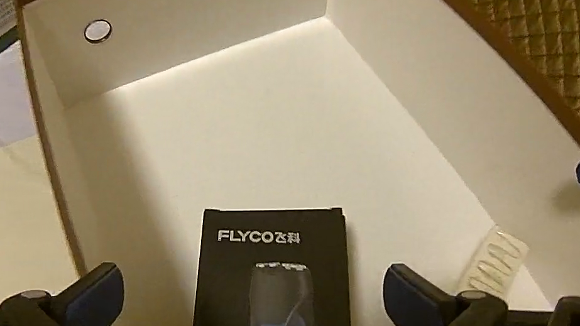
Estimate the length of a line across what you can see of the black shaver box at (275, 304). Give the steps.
Actual size ≈ 7.6 cm
Edges: (195, 304), (349, 304)
Size in pixels = 349 − 195 = 154 px
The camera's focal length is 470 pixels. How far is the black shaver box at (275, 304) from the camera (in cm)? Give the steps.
Distance from the camera = focal length × actual size ÷ size in pixels = 470 × 7.6 ÷ 154 = 23.2 cm
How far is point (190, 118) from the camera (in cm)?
34.0
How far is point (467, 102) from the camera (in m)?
0.281
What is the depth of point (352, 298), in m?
0.269
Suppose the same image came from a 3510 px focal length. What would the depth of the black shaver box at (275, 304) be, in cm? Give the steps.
Distance from the camera = focal length × actual size ÷ size in pixels = 3510 × 7.6 ÷ 154 = 173.2 cm
